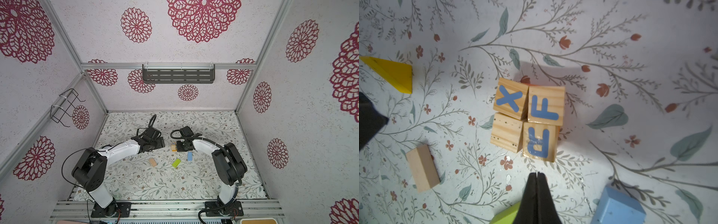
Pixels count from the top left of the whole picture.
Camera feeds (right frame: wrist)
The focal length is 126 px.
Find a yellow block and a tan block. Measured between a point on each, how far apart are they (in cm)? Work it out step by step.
Yellow block: at (392, 74), depth ≈ 17.2 cm
Tan block: at (422, 168), depth ≈ 17.8 cm
Offset in the image plane ≈ 13.0 cm
Depth offset = 17.8 - 17.2 = 0.6 cm
Distance = √(offset in the image plane² + depth offset²) = √(13.0² + 0.6²) = 13.0 cm
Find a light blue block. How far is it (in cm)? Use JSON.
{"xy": [617, 207], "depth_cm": 10.5}
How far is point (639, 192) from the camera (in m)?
0.113
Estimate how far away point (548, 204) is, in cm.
6.5
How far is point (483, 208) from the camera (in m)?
0.168
